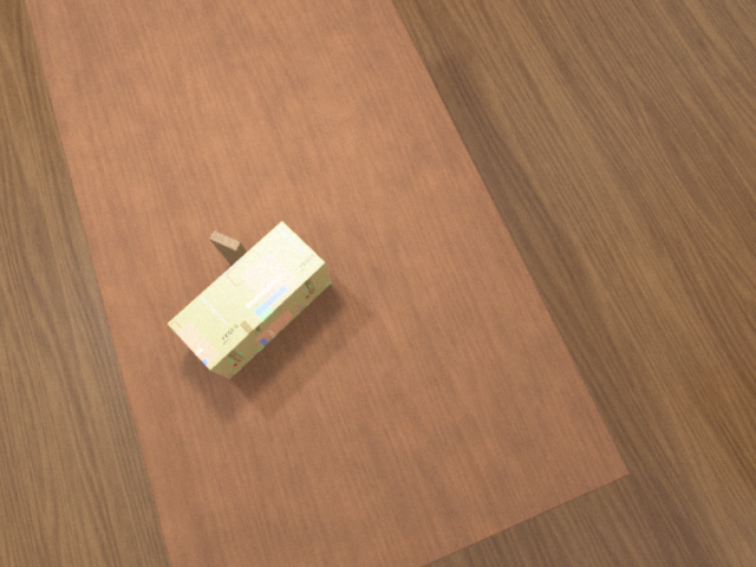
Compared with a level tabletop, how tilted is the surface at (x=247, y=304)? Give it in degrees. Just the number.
0
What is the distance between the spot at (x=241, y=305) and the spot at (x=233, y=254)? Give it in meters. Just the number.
0.090
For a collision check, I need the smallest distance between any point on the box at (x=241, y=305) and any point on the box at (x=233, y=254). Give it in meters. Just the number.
0.011
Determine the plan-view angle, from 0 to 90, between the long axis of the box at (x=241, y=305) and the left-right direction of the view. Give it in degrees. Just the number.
46
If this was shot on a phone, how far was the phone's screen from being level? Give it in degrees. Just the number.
17
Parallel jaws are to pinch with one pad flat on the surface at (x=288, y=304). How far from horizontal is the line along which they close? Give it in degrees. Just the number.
1
